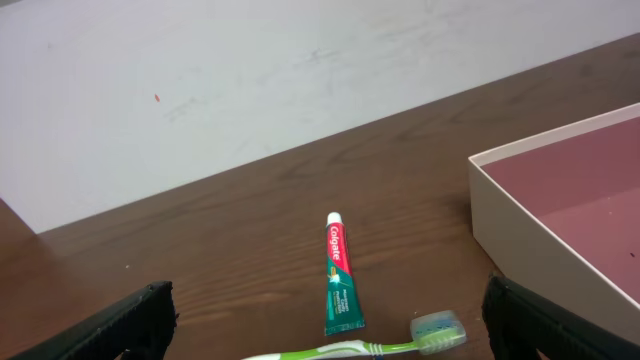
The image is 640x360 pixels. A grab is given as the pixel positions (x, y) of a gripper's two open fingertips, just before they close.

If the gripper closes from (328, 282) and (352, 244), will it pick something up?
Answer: No

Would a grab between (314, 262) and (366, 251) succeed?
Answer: Yes

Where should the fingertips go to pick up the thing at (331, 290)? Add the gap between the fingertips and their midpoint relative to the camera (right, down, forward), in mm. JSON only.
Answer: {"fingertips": [[321, 271], [360, 263]], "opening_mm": 42, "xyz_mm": [18, 87, 328]}

